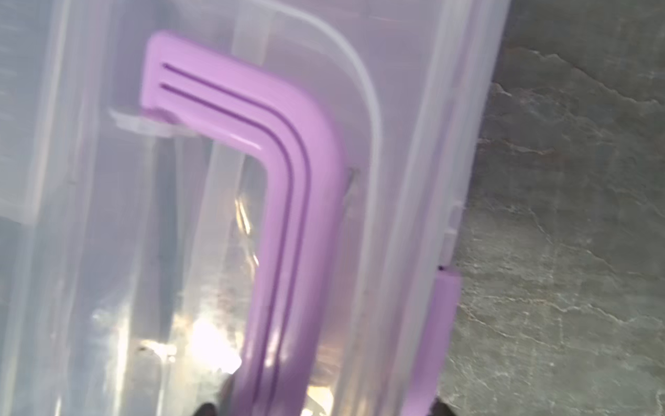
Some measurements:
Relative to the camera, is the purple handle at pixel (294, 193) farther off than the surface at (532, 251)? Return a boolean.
false
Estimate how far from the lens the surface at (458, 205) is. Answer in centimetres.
about 19.0 centimetres
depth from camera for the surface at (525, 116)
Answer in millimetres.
about 184 millimetres
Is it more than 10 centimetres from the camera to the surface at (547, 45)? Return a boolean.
true
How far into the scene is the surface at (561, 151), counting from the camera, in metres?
about 0.182 metres
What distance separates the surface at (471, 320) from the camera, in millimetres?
about 191 millimetres
